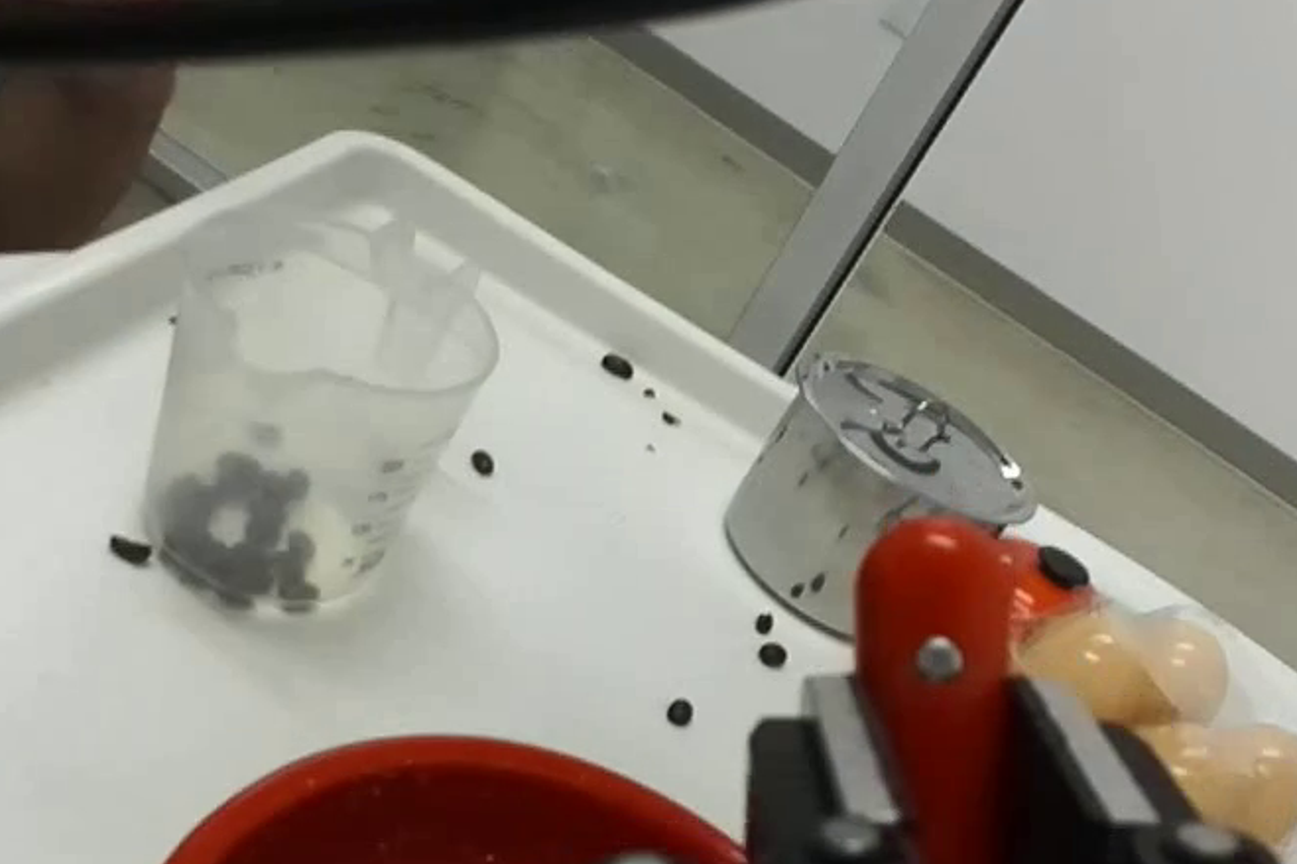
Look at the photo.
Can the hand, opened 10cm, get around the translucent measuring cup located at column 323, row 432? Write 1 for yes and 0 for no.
1
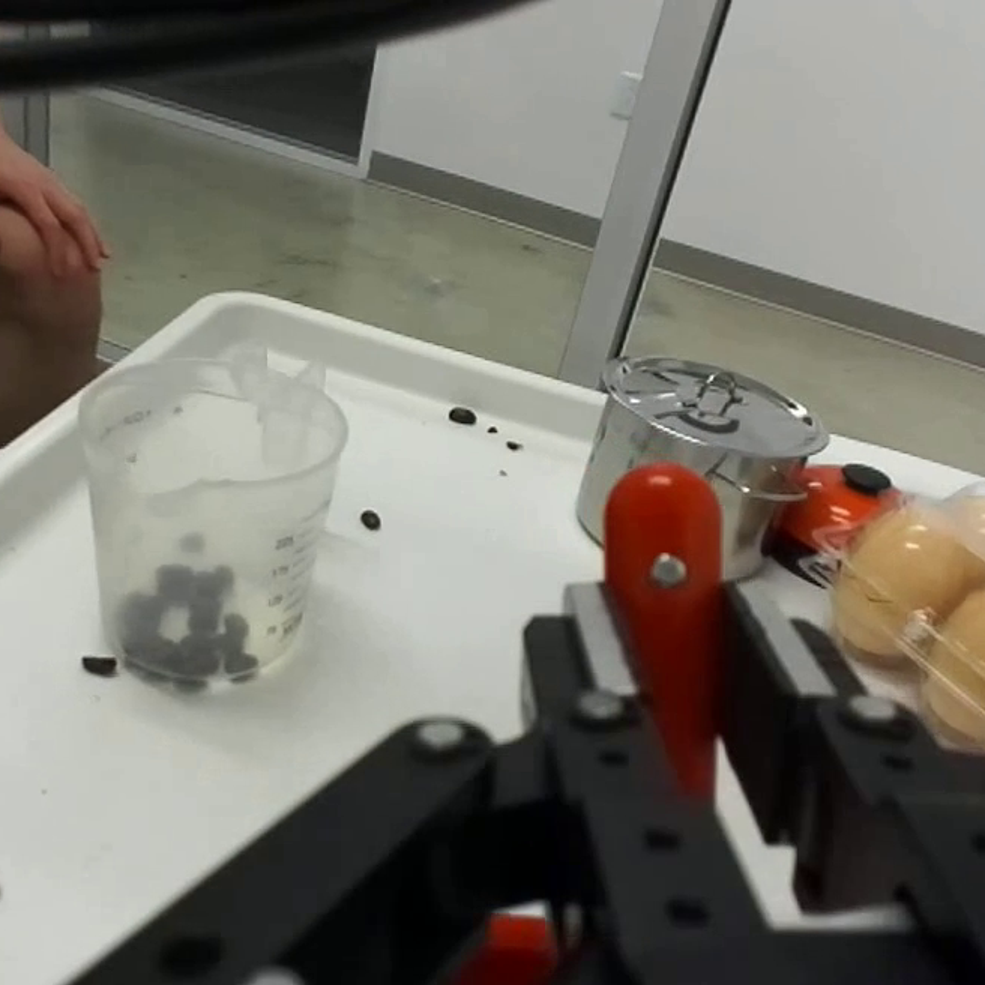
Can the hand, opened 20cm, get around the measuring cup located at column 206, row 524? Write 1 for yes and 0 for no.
1
